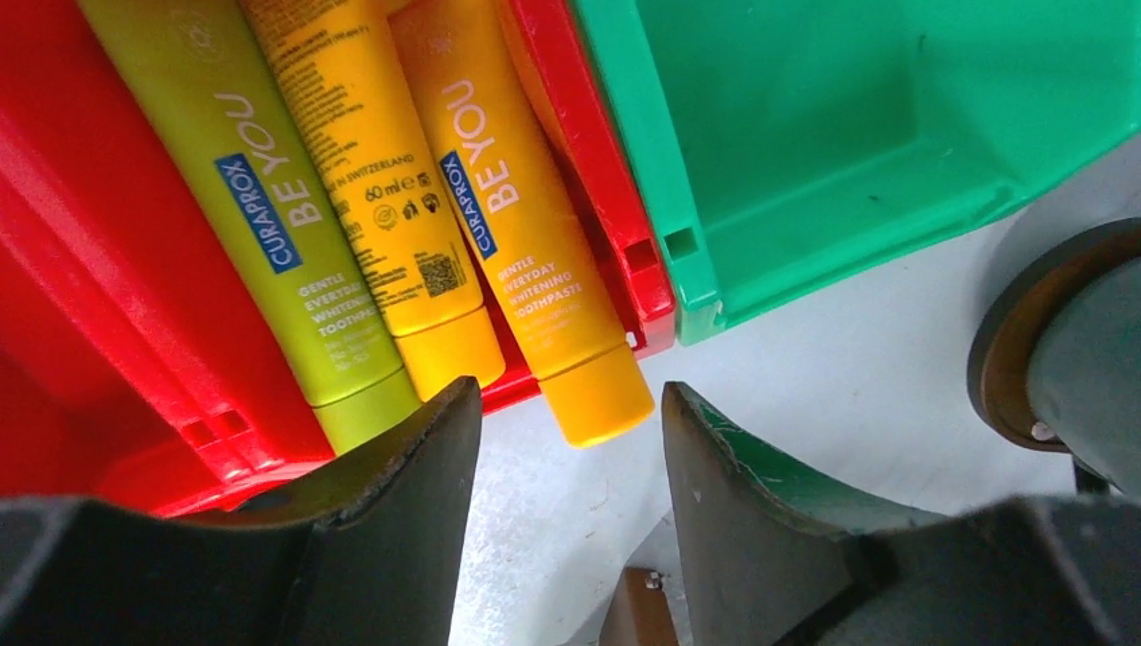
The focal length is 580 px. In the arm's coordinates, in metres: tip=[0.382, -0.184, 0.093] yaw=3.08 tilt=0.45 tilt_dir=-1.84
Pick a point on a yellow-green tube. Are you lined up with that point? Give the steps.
Yellow-green tube: at (179, 43)
Spot straight below the gripper: (563, 367)
Offset right in the picture ≈ -0.095 m
Offset up in the picture ≈ 0.083 m
Picture right, in the arm's axes = (cos(yaw), sin(yaw)) = (cos(3.08), sin(3.08)) = (-0.998, 0.062)
Picture up, in the arm's axes = (-sin(yaw), cos(yaw)) = (-0.062, -0.998)
Move = offset right · picture right + offset up · picture up = -0.095 · (-0.998, 0.062) + 0.083 · (-0.062, -0.998) = (0.090, -0.089) m
New position = tip + move = (0.382, -0.184) + (0.090, -0.089) = (0.472, -0.273) m
Length of the move = √(0.090² + (-0.089)²) = 0.127 m
Lined up (within 0.02 m)? 0.127 ≥ 0.02, so no
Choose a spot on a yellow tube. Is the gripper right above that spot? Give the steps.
Yellow tube: at (481, 127)
Spot straight below the gripper: (563, 367)
Offset right in the picture ≈ -0.021 m
Offset up in the picture ≈ 0.062 m
Picture right, in the arm's axes = (cos(yaw), sin(yaw)) = (cos(3.08), sin(3.08)) = (-0.998, 0.062)
Picture up, in the arm's axes = (-sin(yaw), cos(yaw)) = (-0.062, -0.998)
Move = offset right · picture right + offset up · picture up = -0.021 · (-0.998, 0.062) + 0.062 · (-0.062, -0.998) = (0.017, -0.063) m
New position = tip + move = (0.382, -0.184) + (0.017, -0.063) = (0.399, -0.247) m
Length of the move = √(0.017² + (-0.063)²) = 0.065 m
Lined up (within 0.02 m)? 0.065 ≥ 0.02, so no
